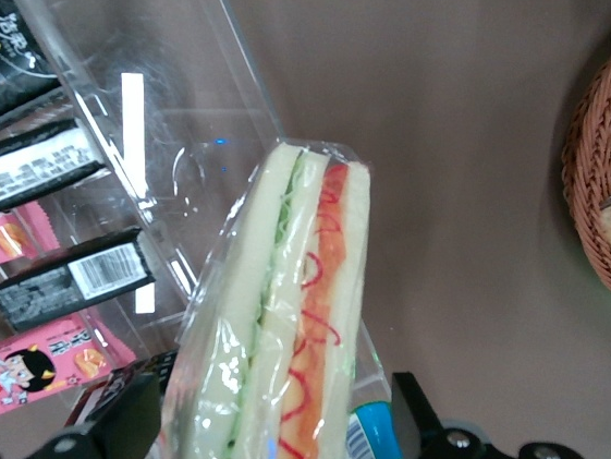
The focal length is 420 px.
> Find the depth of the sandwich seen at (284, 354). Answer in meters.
0.135 meters
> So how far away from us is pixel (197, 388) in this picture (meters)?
0.126 meters
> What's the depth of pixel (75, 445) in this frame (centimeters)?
9.6 centimeters
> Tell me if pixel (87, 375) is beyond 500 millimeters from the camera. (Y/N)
N
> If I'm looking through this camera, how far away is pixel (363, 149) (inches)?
13.8 inches
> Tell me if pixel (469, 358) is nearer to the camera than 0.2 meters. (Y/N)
N
